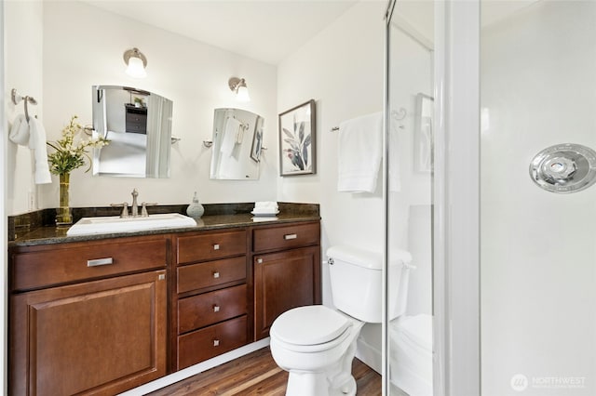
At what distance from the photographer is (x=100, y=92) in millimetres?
1654

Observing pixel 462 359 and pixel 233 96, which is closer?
pixel 462 359

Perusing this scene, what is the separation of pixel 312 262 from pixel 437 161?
1.53 metres

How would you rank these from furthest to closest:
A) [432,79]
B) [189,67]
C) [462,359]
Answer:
[189,67]
[432,79]
[462,359]

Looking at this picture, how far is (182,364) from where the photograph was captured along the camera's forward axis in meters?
1.39

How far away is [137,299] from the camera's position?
4.15ft

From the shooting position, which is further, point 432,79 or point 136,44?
point 136,44

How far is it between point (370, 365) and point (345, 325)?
57cm

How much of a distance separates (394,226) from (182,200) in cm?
161

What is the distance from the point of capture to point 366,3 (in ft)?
5.18

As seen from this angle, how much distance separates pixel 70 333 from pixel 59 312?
109 mm

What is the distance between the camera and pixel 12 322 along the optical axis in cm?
100

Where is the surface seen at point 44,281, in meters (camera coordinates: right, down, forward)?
(-1.07, 0.35, 1.06)

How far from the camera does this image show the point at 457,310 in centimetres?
44

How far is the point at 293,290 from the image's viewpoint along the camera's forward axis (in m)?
1.78

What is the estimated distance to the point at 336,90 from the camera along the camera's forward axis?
5.91 ft

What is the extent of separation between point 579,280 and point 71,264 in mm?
1973

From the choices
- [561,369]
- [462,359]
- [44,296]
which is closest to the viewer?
[462,359]

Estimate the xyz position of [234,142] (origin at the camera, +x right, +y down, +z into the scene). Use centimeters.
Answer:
(-55, -48, 218)

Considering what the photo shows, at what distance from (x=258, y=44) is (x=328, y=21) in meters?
0.60

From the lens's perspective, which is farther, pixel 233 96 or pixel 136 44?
pixel 233 96

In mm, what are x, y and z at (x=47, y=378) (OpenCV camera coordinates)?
(-1069, 775, 1075)

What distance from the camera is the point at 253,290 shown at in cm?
163
